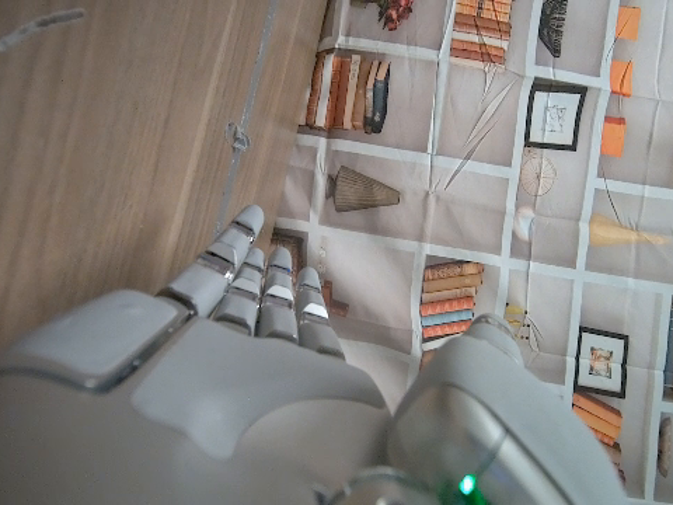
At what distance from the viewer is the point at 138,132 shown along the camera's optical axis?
0.161 m

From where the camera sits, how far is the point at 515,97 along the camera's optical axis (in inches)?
23.49

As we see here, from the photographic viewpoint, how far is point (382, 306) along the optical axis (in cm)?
57.0

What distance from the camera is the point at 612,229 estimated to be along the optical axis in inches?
23.66

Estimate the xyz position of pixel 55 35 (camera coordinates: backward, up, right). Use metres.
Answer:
(-0.109, 0.071, -0.100)

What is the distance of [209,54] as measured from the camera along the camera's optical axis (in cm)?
21.6

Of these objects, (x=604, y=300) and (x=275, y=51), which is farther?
(x=604, y=300)

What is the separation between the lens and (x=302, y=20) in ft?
1.452

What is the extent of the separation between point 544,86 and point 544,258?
11.52 inches

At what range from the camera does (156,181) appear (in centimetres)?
18.6

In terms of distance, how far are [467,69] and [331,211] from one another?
0.345m

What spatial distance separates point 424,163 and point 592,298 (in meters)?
0.389

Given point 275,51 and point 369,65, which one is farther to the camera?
point 369,65

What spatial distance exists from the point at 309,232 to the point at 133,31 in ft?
1.442

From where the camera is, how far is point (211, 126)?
0.240 m

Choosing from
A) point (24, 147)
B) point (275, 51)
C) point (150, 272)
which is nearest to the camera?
point (24, 147)

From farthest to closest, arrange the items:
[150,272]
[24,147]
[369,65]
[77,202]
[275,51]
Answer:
[369,65] → [275,51] → [150,272] → [77,202] → [24,147]

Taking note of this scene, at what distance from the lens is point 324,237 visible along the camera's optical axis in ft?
1.899

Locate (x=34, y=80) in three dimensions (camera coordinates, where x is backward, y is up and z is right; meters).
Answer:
(-0.105, 0.054, -0.104)

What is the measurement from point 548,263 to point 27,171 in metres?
0.702

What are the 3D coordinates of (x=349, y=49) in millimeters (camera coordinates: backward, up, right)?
(-588, 344, 23)

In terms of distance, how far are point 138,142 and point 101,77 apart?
0.113 feet
